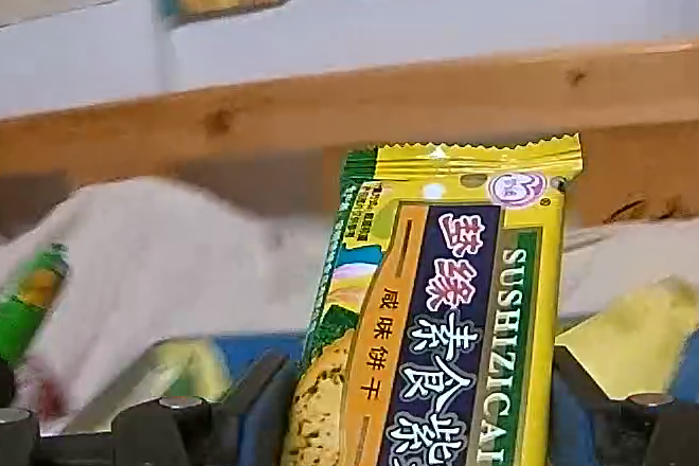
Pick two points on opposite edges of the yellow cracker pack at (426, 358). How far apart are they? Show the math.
Physical size ≈ 4.3 cm
Endpoints: (306, 346), (548, 371)
Apparent size = √((548 - 306)² + (371 - 346)²) = 243 px
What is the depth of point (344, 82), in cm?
58.9
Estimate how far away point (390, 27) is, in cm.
63.7
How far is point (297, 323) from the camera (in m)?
0.52
